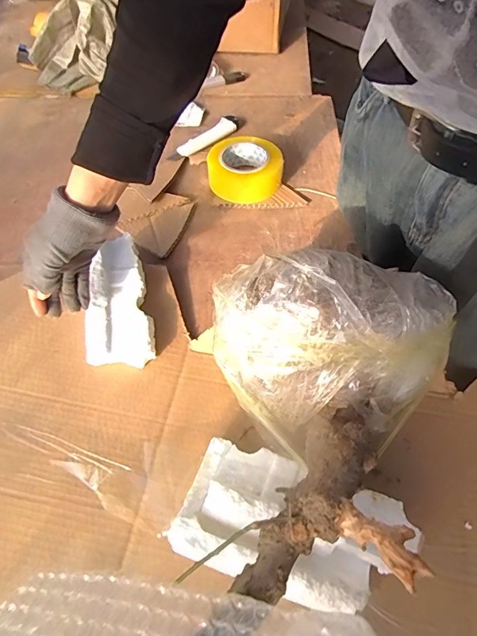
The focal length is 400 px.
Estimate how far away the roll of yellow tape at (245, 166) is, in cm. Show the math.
Opposite edges: (207, 169), (283, 169)
True span ≈ 12.9 cm
Apparent span = 283 - 207 = 76 px
Distance from the camera = focal length * true span / apparent span = 400 * 12.9 / 76 = 67.9 cm
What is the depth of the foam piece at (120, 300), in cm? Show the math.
Opposite edges: (126, 233), (125, 365)
True span ≈ 17.1 cm
Apparent span = sqrt((126 - 125)^2 + (365 - 233)^2) = 132 px
Distance from the camera = focal length * true span / apparent span = 400 * 17.1 / 132 = 51.8 cm
